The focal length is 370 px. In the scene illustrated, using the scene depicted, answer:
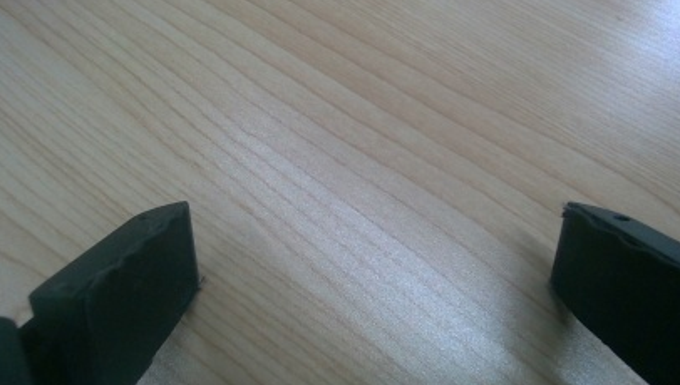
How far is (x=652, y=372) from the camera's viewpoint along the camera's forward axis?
63mm

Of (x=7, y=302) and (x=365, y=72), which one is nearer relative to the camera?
(x=7, y=302)

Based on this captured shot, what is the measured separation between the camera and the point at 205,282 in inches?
3.86

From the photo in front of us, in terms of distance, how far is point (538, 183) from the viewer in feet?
0.362

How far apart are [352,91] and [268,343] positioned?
8.4cm

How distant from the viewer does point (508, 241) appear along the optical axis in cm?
10.2

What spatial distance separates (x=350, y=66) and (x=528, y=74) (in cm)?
6.4

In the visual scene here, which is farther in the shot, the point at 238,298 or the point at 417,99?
the point at 417,99

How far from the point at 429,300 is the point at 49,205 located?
0.373ft

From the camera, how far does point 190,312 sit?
95 millimetres

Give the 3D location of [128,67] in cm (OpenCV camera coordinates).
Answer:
(-7.7, -4.5, 13.2)

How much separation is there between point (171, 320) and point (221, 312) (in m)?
0.021

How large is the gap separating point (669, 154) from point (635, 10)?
2.69 inches

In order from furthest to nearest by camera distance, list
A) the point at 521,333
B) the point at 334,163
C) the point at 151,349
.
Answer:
the point at 334,163 > the point at 521,333 > the point at 151,349

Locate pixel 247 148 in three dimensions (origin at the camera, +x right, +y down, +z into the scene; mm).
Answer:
(-30, -14, 116)

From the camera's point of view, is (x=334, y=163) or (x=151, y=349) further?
(x=334, y=163)

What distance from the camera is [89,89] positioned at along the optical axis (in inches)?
5.01

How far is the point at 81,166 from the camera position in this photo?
0.114 meters

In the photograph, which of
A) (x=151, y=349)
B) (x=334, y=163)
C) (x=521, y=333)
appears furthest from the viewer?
(x=334, y=163)

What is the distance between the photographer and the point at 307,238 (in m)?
0.103

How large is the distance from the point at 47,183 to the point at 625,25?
212mm

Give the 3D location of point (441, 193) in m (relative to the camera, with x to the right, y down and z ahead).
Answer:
(0.030, 0.000, 0.109)

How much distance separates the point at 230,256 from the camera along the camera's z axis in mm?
101
